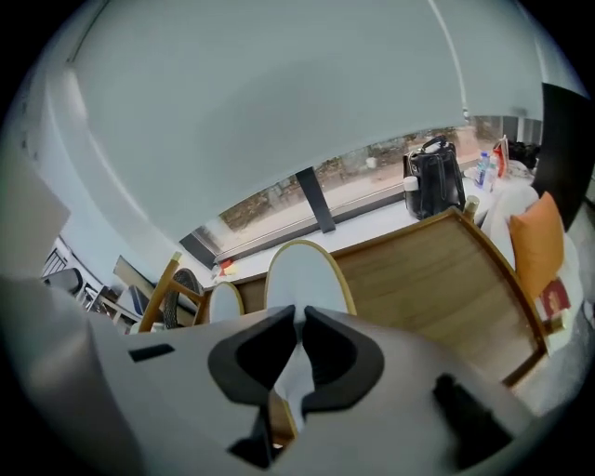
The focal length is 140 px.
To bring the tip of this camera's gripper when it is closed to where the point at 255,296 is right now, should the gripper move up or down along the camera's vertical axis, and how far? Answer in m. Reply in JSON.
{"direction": "down", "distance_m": 0.074}

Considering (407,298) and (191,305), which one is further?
(191,305)

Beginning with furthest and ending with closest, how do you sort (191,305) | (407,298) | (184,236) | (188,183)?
(191,305) → (184,236) → (188,183) → (407,298)

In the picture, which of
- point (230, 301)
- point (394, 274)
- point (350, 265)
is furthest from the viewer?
point (230, 301)

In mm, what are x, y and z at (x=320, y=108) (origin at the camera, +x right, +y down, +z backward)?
(64, -424, -358)

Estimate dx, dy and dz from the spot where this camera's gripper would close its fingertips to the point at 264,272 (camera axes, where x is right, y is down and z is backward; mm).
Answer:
(-72, 23, -191)

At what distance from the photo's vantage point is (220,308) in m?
0.28

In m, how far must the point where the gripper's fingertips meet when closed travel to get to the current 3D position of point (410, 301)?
0.17

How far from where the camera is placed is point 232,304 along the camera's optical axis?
27.8cm

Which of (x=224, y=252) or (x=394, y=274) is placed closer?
(x=394, y=274)

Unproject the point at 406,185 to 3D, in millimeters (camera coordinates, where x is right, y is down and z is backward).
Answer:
(459, -229, -502)

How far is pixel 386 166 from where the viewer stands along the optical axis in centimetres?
74.3

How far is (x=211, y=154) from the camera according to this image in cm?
43.9

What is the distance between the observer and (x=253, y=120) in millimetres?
377

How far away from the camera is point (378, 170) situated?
2.510 feet

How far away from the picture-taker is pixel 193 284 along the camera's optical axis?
485mm

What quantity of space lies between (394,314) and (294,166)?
20.65 inches

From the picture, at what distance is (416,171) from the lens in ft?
1.46

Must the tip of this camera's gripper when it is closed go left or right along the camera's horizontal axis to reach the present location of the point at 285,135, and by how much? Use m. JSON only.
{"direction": "left", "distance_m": 0.044}

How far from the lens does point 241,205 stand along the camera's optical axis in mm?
871

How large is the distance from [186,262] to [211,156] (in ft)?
2.46

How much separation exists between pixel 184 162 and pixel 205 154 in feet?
0.38

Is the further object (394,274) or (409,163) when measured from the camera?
(409,163)

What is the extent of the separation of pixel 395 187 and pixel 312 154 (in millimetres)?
548

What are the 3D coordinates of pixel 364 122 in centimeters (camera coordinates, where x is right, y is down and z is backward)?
(22.2, -40.3, -37.9)

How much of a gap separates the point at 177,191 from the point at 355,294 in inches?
31.66

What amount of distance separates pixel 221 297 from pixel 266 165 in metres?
0.46
